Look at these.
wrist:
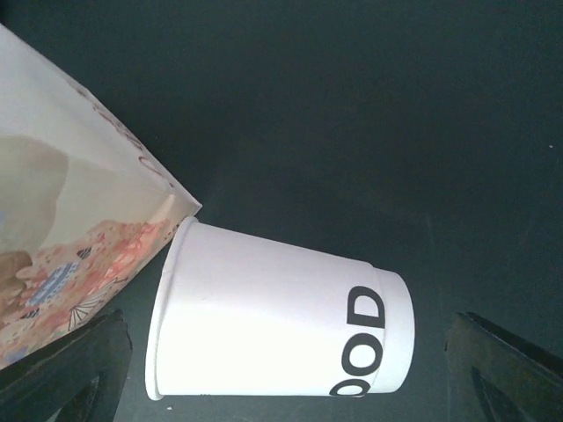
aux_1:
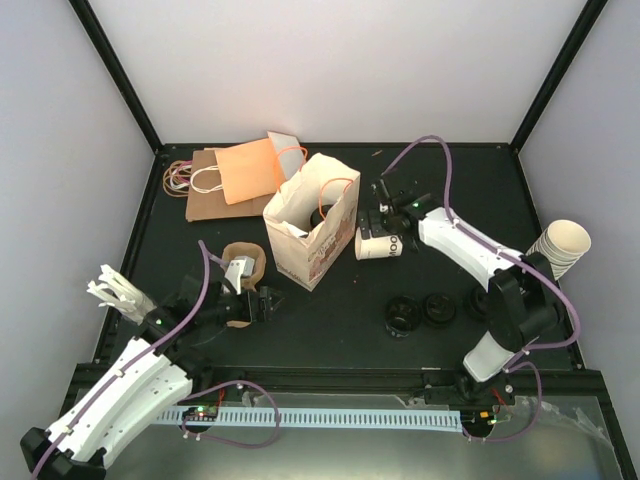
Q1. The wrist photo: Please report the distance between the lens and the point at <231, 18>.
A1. 23.3cm

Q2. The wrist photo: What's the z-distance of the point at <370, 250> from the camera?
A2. 21.5cm

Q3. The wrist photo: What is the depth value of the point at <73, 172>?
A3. 8.7cm

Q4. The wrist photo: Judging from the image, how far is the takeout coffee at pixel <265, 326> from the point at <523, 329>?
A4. 17.9cm

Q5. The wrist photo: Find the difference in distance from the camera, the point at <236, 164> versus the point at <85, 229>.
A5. 11.4cm

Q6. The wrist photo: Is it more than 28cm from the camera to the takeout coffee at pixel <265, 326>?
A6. no

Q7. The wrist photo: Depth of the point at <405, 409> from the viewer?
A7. 20.5cm

